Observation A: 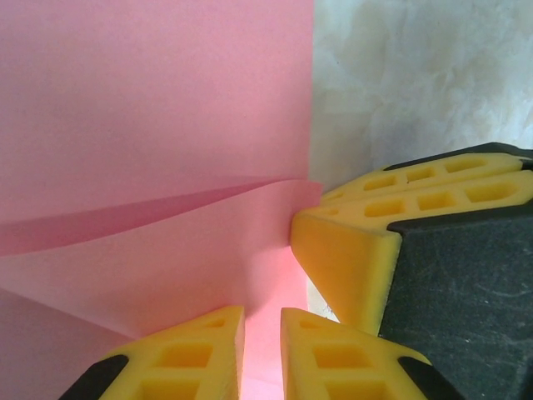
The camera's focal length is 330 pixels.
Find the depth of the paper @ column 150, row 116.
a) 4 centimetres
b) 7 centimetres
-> b)
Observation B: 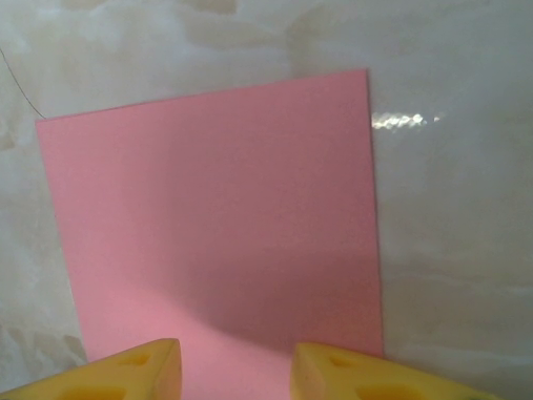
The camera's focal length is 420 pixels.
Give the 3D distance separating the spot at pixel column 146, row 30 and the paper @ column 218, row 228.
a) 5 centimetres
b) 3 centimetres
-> a)
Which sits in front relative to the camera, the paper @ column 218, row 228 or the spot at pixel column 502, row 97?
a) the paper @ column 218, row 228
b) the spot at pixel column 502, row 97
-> b)
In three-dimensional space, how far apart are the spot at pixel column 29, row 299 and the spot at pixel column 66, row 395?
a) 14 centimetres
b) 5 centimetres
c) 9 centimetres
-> c)
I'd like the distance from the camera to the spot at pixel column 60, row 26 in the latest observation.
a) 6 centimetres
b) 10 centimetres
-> b)
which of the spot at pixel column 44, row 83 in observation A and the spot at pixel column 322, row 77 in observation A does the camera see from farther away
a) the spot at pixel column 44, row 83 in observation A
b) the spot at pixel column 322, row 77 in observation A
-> b)
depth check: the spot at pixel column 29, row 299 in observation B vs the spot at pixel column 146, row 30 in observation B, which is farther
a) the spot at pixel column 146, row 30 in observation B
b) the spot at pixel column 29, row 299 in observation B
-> b)
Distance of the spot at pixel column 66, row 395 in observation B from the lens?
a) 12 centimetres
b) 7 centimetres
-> b)
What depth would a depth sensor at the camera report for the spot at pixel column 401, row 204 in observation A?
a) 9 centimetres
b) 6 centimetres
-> a)
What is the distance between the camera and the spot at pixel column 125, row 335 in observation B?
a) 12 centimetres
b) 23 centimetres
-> a)
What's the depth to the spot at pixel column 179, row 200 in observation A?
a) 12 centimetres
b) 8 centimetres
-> b)
